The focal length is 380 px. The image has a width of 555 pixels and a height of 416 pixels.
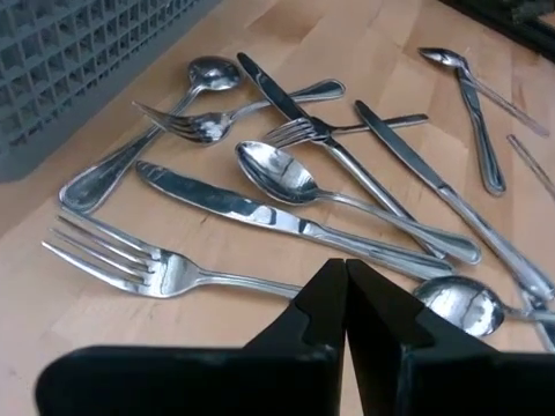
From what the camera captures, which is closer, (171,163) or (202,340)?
(202,340)

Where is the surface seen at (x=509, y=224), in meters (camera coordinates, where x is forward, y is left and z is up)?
(0.292, -0.188, -0.014)

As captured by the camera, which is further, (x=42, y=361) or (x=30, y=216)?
(x=30, y=216)

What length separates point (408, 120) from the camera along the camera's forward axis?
33.6cm

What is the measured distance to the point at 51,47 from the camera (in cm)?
18.9

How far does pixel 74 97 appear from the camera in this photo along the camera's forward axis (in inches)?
8.67

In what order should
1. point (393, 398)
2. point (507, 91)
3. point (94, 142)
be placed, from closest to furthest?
1. point (393, 398)
2. point (94, 142)
3. point (507, 91)

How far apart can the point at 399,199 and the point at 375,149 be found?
4.9cm

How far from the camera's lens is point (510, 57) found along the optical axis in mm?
486

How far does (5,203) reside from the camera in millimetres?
196

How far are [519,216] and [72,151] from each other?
0.334 metres

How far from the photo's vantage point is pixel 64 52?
0.650 feet

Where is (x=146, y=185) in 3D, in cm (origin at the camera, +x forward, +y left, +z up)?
(22.5, 7.7, 1.3)

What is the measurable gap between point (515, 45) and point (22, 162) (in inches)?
23.77

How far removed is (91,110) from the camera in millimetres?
240

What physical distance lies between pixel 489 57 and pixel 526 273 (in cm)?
33.0

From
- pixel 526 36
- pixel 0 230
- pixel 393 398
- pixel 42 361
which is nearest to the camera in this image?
pixel 393 398

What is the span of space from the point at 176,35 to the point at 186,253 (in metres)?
0.189

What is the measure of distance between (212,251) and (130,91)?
0.134 metres

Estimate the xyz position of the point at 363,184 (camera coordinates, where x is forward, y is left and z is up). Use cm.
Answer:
(26.7, -6.2, 1.7)

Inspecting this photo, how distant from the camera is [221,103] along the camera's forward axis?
28.1 cm

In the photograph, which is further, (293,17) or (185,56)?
(293,17)

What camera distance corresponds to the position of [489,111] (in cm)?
38.7
